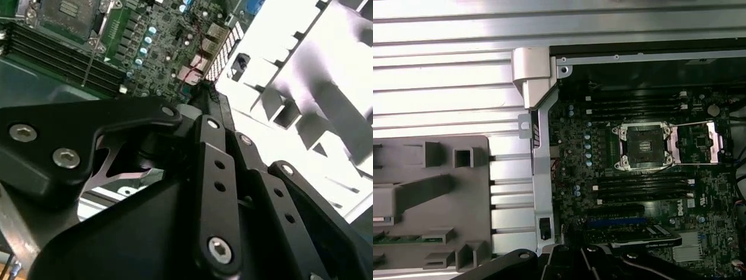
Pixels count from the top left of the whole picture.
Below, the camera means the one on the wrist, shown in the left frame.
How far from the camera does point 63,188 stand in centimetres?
7.1

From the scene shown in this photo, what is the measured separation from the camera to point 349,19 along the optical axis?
0.33 metres

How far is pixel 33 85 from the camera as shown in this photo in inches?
13.52

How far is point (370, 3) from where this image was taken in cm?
30.1

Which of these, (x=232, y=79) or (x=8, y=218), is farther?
(x=232, y=79)

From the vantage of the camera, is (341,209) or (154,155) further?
(341,209)

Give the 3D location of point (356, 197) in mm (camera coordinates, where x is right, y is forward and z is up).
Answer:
(278, 491, -94)

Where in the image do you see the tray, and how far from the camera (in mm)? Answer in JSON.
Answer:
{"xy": [325, 42], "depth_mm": 343}

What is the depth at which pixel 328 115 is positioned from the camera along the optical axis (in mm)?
353

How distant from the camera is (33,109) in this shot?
8.4cm

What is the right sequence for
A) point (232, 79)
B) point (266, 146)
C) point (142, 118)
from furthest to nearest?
1. point (266, 146)
2. point (232, 79)
3. point (142, 118)

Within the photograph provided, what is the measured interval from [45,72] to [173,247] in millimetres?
355

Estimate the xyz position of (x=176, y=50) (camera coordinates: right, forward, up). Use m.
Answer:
(-0.012, 0.342, 0.104)

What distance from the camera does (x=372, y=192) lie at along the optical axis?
0.48 m

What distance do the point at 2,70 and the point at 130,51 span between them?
5.86 inches

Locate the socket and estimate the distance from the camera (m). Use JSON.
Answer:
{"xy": [68, 6], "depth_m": 0.317}

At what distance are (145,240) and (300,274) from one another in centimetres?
3.6

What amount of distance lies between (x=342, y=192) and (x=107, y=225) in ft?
1.65

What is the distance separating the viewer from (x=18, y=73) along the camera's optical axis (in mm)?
348
